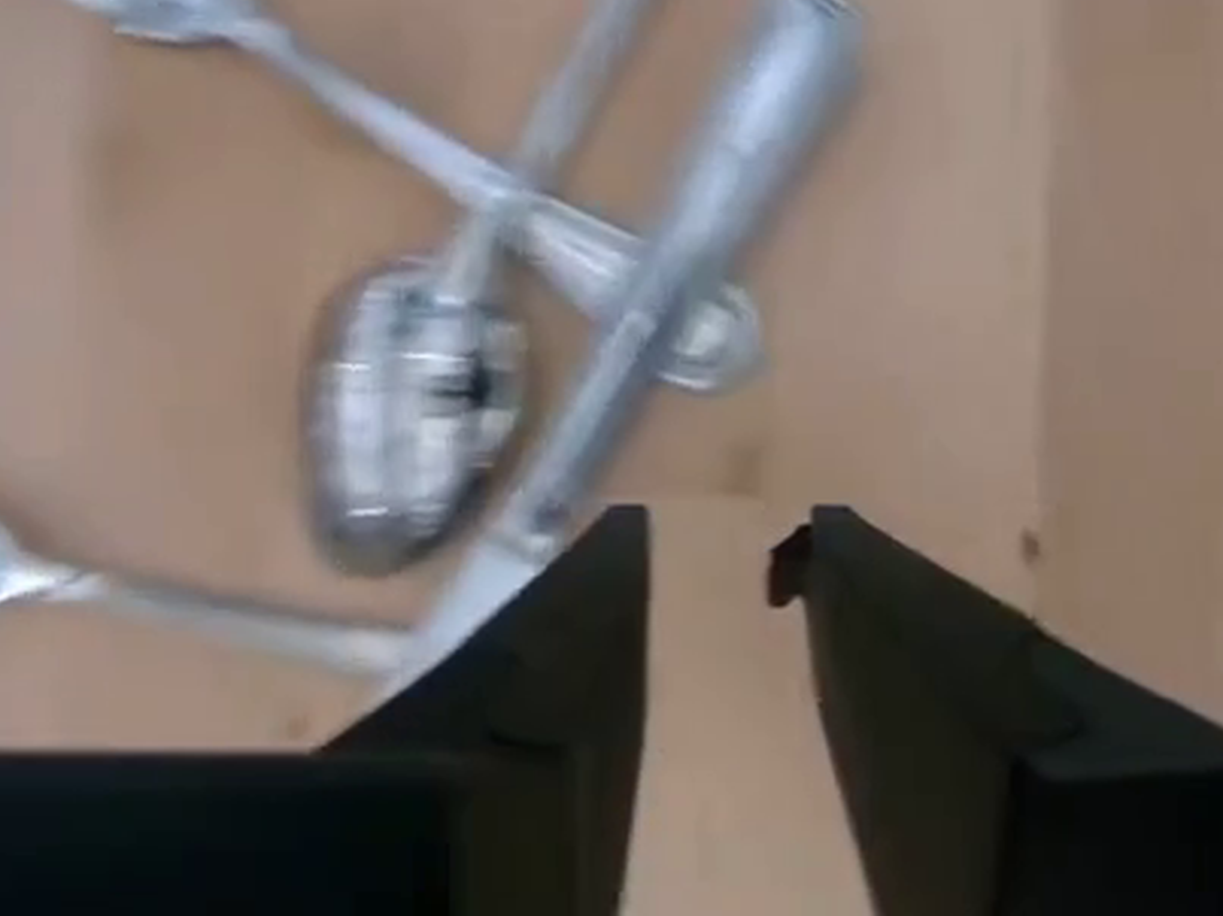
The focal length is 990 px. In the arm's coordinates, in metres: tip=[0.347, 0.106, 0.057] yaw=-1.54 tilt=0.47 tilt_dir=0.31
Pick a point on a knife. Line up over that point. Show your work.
Knife: pixel (690, 250)
Where the gripper would land: (762, 524)
Gap right in the image ≈ -0.011 m
Gap up in the image ≈ 0.049 m
Image right, in the arm's axes = (cos(yaw), sin(yaw)) = (cos(-1.54), sin(-1.54)) = (0.031, -1.000)
Image up, in the arm's axes = (-sin(yaw), cos(yaw)) = (1.000, 0.031)
Move = gap right × image right + gap up × image up = -0.011 × (0.031, -1.000) + 0.049 × (1.000, 0.031) = (0.049, 0.013) m
Goal = tip + move = (0.347, 0.106) + (0.049, 0.013) = (0.396, 0.119) m
Length of the move = √(0.049² + 0.013²) = 0.051 m
Lined up already (within 0.02 m)? 0.051 ≥ 0.02, so no
